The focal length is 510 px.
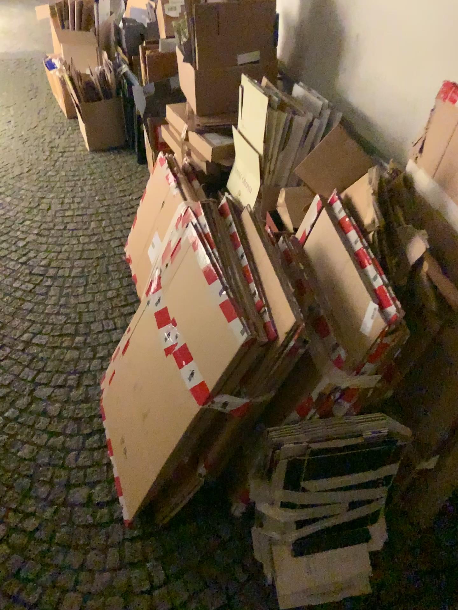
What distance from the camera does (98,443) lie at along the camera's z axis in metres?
1.88

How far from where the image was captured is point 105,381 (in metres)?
1.92

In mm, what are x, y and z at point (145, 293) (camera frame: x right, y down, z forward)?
(-323, -21, 1979)

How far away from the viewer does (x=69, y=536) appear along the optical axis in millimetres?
1625

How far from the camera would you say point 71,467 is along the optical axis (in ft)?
5.92

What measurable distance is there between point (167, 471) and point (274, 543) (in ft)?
1.28

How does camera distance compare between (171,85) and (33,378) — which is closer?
(33,378)

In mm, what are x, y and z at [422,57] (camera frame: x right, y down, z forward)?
(604, -752, 1575)

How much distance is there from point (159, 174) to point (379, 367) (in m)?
1.43

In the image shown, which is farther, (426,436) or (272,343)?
(426,436)

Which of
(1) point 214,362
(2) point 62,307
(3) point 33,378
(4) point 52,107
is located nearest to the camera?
(1) point 214,362

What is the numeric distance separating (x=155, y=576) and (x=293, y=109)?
65.3 inches

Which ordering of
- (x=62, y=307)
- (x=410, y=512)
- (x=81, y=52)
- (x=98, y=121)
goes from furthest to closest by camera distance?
1. (x=81, y=52)
2. (x=98, y=121)
3. (x=62, y=307)
4. (x=410, y=512)

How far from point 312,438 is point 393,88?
3.97 feet

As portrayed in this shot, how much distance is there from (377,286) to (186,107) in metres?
1.63

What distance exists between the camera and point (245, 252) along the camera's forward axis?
145cm

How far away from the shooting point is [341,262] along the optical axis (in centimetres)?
140

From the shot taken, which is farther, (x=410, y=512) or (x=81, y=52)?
(x=81, y=52)

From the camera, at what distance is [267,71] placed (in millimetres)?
2246

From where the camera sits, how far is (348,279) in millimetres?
1367

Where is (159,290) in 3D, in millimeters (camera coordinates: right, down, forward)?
(-222, -26, 1646)

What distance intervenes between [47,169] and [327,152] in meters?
2.42

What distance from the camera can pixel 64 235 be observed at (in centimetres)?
283
